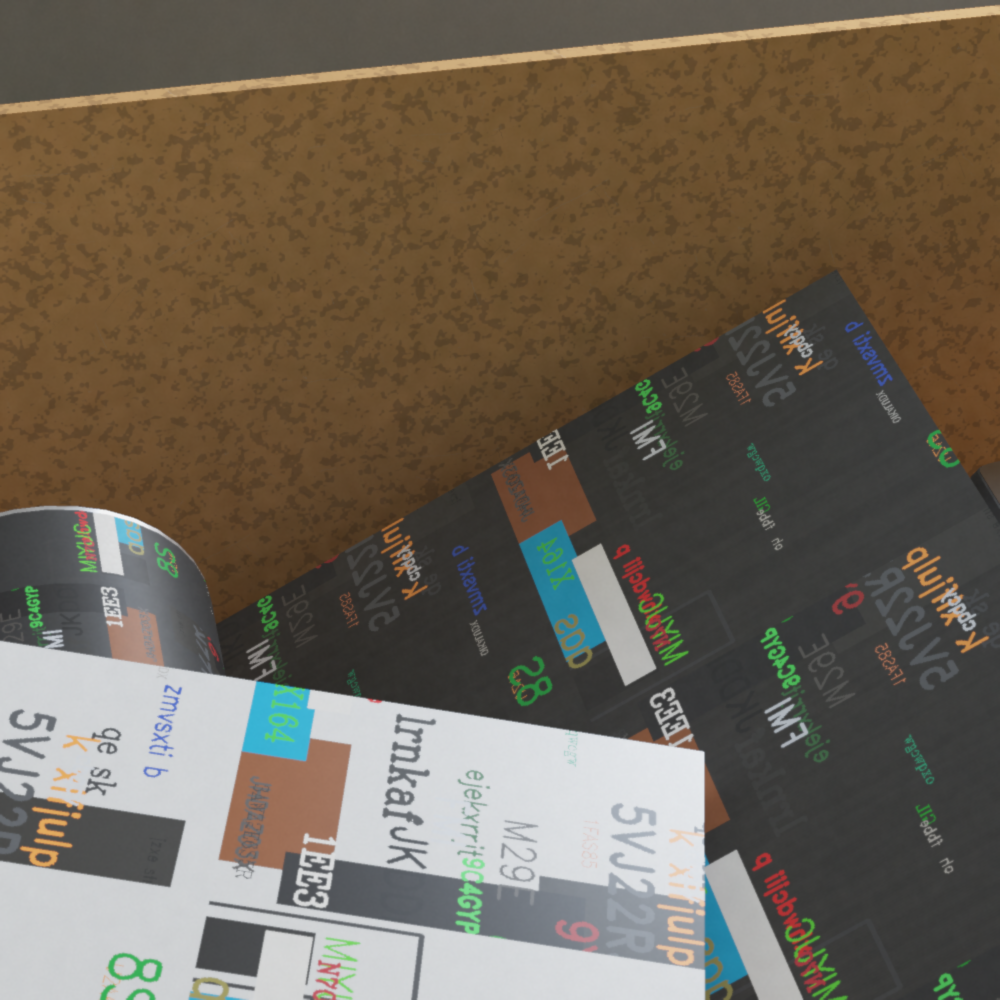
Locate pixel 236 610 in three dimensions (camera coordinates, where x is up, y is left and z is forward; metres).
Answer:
(-0.025, 0.060, 0.661)

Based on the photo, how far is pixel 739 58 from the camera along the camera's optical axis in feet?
1.998

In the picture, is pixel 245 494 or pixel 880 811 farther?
pixel 245 494

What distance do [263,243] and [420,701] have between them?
0.353 feet

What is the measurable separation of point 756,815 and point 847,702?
27 millimetres

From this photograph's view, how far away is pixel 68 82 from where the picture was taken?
3.344 feet

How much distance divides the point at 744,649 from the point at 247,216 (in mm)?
148

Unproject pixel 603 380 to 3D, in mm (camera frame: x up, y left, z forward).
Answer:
(27, -23, 648)

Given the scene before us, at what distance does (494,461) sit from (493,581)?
2.99 inches

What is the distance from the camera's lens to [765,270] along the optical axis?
64.1 centimetres

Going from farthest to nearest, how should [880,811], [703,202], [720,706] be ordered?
[703,202]
[720,706]
[880,811]

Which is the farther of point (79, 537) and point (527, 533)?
point (527, 533)

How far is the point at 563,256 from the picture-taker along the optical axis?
0.627 metres

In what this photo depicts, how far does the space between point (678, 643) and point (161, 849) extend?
0.406 ft

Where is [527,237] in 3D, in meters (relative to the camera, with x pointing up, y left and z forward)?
(0.057, -0.006, 0.622)

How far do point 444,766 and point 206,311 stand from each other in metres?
0.160

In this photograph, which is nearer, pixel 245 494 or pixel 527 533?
pixel 527 533

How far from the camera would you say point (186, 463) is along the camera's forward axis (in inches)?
25.00

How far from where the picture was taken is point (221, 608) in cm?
66.0

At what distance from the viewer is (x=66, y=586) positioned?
52.0cm

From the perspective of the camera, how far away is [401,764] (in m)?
0.489

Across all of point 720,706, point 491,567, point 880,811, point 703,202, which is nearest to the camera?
point 880,811

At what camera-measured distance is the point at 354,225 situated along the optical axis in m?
0.610
